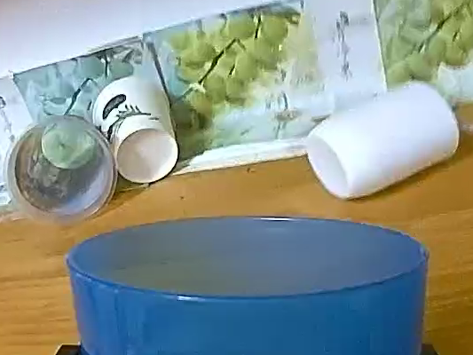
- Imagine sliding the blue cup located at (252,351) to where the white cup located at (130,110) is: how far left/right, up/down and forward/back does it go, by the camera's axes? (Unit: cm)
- left by 9.9 cm, up by 10.3 cm and forward by 36.8 cm
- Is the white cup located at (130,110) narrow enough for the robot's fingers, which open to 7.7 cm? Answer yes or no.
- yes
